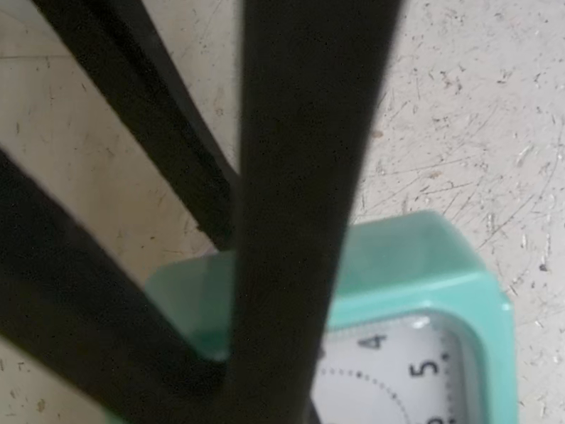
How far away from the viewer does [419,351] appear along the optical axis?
0.072 metres

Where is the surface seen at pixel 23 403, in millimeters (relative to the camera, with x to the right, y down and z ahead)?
(-137, 98, 273)

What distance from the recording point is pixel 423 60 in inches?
8.75

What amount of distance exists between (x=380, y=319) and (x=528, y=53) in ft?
0.623

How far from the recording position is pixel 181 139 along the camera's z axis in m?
0.104

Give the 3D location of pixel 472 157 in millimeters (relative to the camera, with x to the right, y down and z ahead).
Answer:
(89, -23, 211)

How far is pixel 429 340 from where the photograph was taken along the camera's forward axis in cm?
7.1

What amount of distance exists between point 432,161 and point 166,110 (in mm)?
149

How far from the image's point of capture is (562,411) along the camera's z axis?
0.620 ft

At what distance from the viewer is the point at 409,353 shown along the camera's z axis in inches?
2.83

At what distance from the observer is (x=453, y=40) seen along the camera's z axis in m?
0.219

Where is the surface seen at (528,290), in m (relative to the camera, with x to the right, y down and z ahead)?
(0.111, 0.033, 0.198)

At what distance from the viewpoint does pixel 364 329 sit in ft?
0.234

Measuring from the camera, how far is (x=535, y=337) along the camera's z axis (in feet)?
0.640
